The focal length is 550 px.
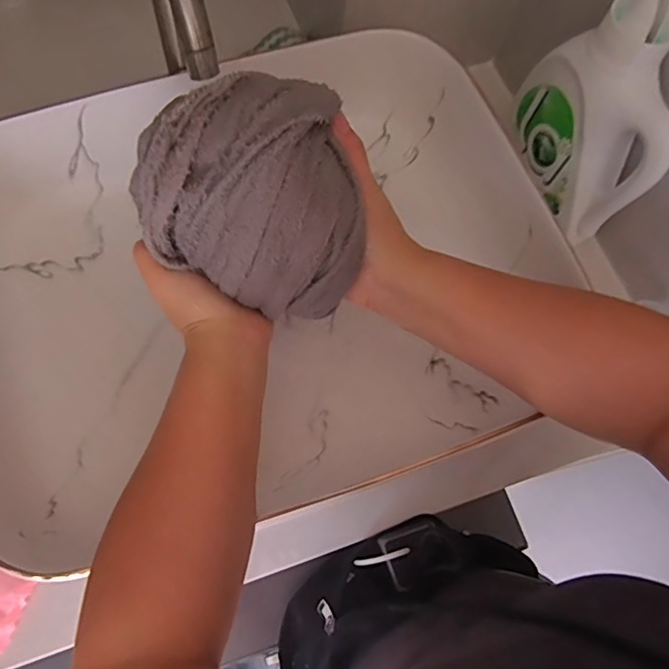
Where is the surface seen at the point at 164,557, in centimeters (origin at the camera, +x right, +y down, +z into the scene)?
(-9.4, 12.4, 29.0)

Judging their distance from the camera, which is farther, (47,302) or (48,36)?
(48,36)

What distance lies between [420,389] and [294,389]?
0.384 ft

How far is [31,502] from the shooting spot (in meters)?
0.40

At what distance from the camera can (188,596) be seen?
0.28m

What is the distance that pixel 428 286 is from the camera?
39.2cm

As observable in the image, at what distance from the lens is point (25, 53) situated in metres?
0.71

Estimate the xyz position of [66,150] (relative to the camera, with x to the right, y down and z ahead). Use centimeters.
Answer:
(-25.6, -17.5, 51.3)

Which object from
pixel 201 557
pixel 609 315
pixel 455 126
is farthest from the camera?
pixel 455 126

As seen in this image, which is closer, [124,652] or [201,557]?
[124,652]

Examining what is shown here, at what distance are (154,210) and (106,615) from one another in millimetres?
230

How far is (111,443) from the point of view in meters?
0.47

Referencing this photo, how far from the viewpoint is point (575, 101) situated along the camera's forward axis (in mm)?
508

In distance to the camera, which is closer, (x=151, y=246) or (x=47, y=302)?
(x=151, y=246)

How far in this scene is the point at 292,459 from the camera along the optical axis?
18.43 inches

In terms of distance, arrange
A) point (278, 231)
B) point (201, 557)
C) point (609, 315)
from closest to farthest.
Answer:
point (201, 557) < point (278, 231) < point (609, 315)

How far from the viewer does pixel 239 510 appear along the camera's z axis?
332 millimetres

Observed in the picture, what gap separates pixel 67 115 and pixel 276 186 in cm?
29.7

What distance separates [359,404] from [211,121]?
28.0 centimetres

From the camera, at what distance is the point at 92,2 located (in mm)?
684

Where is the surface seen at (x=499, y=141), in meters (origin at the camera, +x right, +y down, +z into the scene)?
(0.147, -0.171, 0.514)

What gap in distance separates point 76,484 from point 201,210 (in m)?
0.27

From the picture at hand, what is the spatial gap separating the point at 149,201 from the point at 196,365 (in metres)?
0.11
